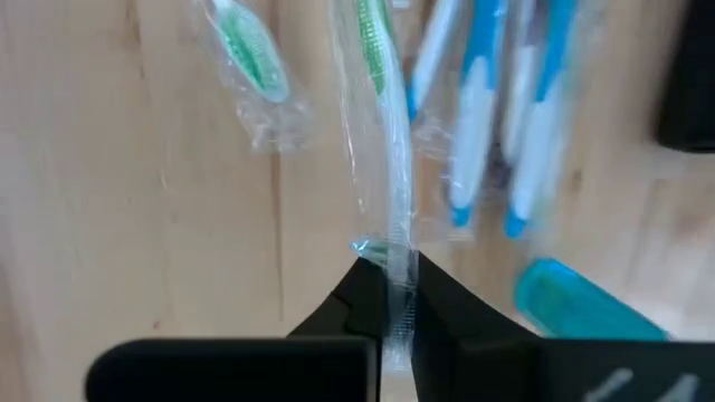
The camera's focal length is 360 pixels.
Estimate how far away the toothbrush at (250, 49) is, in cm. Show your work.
Physical size ≈ 1.6 cm
Edge pixels: (230, 59), (271, 39)
Apparent size = √((271 - 230)² + (59 - 39)²) = 46 px
Depth = focal length · physical size / apparent size = 360 · 1.6 / 46 = 12.5 cm
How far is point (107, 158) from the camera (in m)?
0.122
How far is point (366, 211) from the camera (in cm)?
15.4
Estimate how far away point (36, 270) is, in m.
0.126
